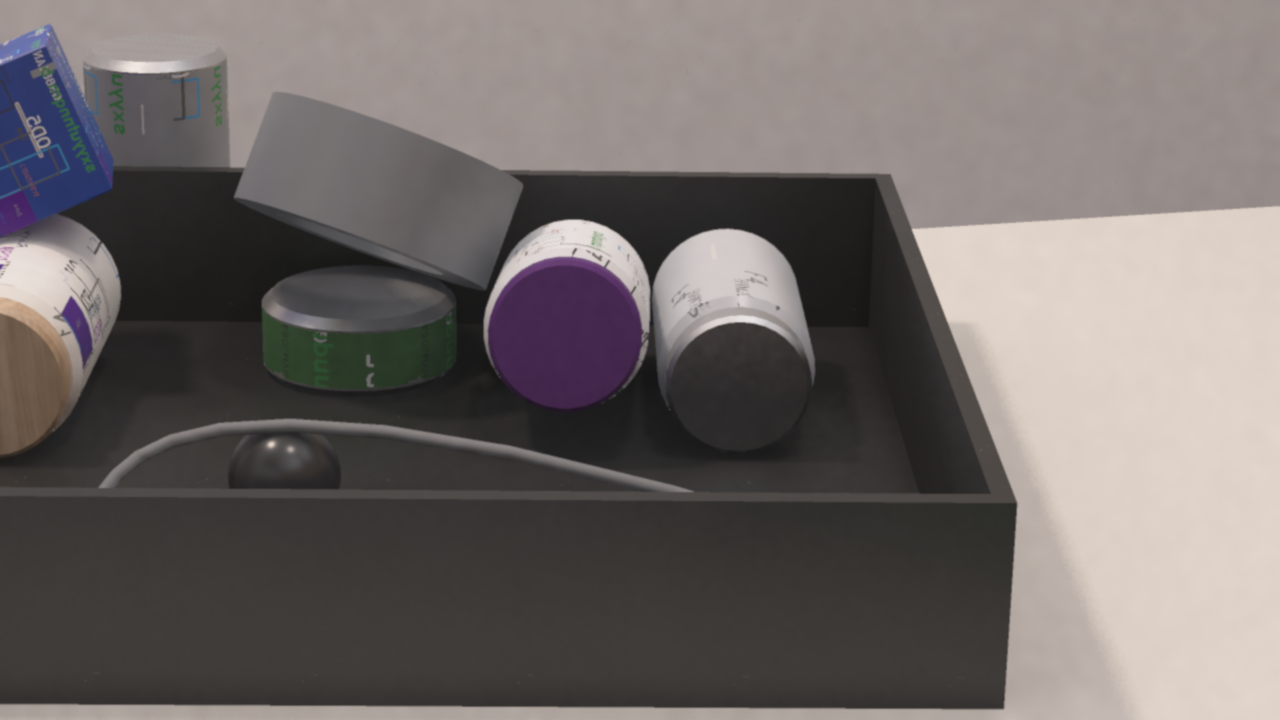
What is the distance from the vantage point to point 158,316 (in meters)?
1.322

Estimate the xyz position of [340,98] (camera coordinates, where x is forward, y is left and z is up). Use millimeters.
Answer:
(1744, 183, 160)

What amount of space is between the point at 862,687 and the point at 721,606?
0.056 metres

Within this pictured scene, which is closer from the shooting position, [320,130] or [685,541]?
[685,541]

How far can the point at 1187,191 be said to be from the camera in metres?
1.916

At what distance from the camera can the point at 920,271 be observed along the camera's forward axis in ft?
3.854

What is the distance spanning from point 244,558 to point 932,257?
59.1 cm

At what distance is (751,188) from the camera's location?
1308 millimetres

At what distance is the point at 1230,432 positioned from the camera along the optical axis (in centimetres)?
121.6

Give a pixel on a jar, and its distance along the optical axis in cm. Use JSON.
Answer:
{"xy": [731, 341], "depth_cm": 115.0}

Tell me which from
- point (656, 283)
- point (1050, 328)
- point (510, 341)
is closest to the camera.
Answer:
point (510, 341)

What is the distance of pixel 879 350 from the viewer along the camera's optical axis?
4.218ft

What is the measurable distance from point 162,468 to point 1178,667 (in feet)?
1.359

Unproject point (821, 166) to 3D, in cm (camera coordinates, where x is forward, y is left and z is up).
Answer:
(184.1, -11.7, 12.5)

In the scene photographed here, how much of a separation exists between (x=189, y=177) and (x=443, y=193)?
0.169 m

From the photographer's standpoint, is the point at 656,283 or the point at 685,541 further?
the point at 656,283

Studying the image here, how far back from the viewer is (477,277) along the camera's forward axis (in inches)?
47.77

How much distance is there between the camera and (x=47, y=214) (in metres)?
1.193
